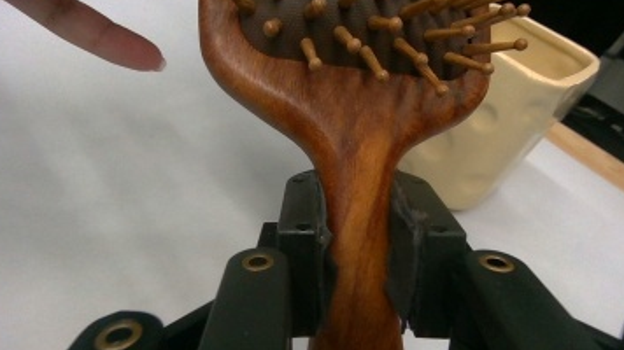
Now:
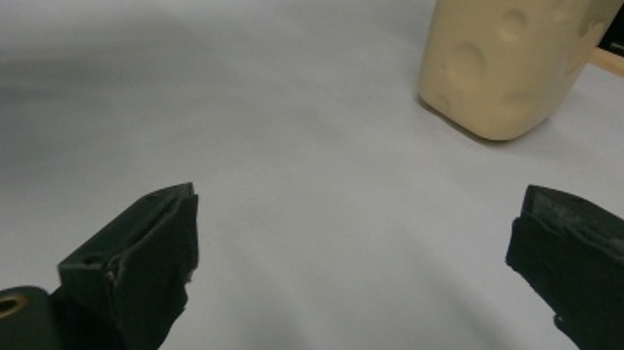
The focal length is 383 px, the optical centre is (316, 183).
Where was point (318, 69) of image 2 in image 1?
hidden
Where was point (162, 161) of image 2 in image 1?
[115, 217]
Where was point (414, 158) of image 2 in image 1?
hidden
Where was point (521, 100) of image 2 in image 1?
[481, 180]
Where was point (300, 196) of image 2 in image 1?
hidden
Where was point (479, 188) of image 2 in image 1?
hidden
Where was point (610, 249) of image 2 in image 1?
on the gripper
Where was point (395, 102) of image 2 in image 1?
hidden
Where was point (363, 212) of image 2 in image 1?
hidden
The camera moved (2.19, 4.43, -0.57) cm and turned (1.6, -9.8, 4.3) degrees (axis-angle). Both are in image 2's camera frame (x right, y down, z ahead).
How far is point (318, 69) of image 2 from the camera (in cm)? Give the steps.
In image 1: hidden, so can't triangulate
Depth ≈ 31.3 cm
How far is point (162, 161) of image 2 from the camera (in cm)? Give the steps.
In image 1: (115, 217)
Lens distortion: small
Without the rotation = (115, 217) rotated by (-1.6, 9.8, -4.3) degrees = (195, 237)
Parallax in y = 237 - 161 = 76 px
Pixels from centre = 237 - 183 = 54 px
Depth = (focal length × move down - pixels from centre × move ahead) / parallax = (383 × 4.43 - 54 × (-0.57)) / 76 = (1696.69 - (-30.78)) / 76 = 1727.47 / 76 = 22.7 cm
